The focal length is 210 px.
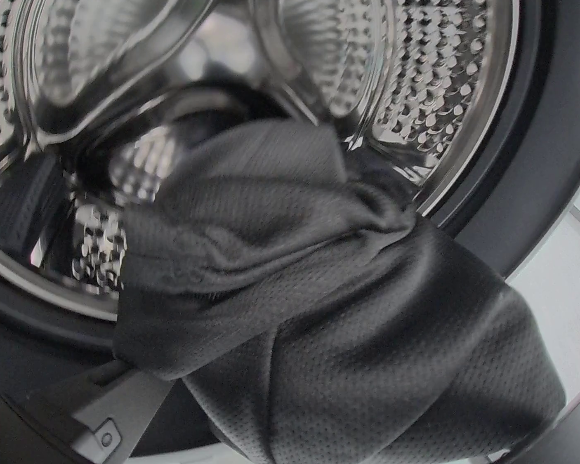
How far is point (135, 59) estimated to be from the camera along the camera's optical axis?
0.145 meters

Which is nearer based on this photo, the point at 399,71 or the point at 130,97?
the point at 130,97

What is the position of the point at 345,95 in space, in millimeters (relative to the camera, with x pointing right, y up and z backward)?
(86, 213, -291)

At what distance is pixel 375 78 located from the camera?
0.920 feet

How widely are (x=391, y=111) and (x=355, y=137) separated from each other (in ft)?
0.242

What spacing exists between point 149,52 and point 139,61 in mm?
14

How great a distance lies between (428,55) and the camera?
0.643 feet

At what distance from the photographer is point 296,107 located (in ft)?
0.864

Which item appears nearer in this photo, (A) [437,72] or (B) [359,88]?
(A) [437,72]

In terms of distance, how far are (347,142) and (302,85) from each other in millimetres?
125

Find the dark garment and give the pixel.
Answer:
(325,306)

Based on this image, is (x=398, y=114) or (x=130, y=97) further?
(x=398, y=114)

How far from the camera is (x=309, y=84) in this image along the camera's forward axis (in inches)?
9.79

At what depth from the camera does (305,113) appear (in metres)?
0.275

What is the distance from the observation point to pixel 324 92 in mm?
270

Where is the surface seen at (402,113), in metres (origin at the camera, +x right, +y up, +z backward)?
(0.167, 0.175, -0.267)

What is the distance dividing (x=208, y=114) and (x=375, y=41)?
10.73 inches

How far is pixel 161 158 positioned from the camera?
247 millimetres
